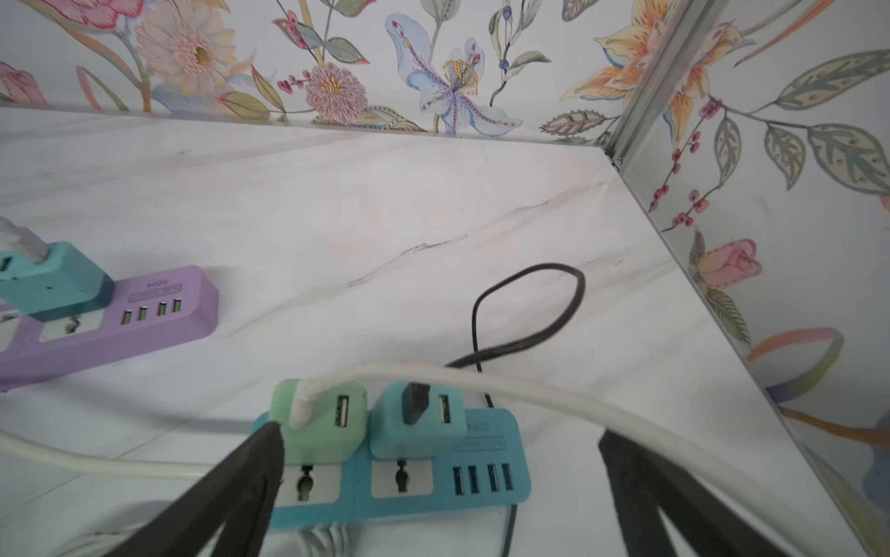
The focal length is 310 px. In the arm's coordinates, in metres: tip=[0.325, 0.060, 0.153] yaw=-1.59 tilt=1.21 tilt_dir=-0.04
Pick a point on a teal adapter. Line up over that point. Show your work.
Teal adapter: at (418, 430)
Spot straight below the gripper: (423, 497)
Error right in the image ≈ -0.004 m
Error up in the image ≈ 0.019 m
Image right, in the arm's axes = (cos(yaw), sin(yaw)) = (cos(-1.59), sin(-1.59)) = (-0.019, -1.000)
Image up, in the arm's axes = (-sin(yaw), cos(yaw)) = (1.000, -0.019)
Move = error right × image right + error up × image up = -0.004 × (-0.019, -1.000) + 0.019 × (1.000, -0.019) = (0.019, 0.004) m
New position = tip + move = (0.325, 0.060) + (0.019, 0.004) = (0.344, 0.064) m
Distance to move = √(0.019² + 0.004²) = 0.019 m
Already lined up (within 0.02 m)? 0.019 < 0.02, so yes
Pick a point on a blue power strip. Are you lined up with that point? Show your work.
Blue power strip: at (480, 481)
Spot straight below the gripper: (423, 497)
Error right in the image ≈ 0.032 m
Error up in the image ≈ 0.009 m
Image right, in the arm's axes = (cos(yaw), sin(yaw)) = (cos(-1.59), sin(-1.59)) = (-0.019, -1.000)
Image up, in the arm's axes = (-sin(yaw), cos(yaw)) = (1.000, -0.019)
Move = error right × image right + error up × image up = 0.032 × (-0.019, -1.000) + 0.009 × (1.000, -0.019) = (0.008, -0.032) m
New position = tip + move = (0.325, 0.060) + (0.008, -0.032) = (0.333, 0.028) m
Distance to move = √(0.008² + (-0.032)²) = 0.033 m
Lined up (within 0.02 m)? 0.033 ≥ 0.02, so no
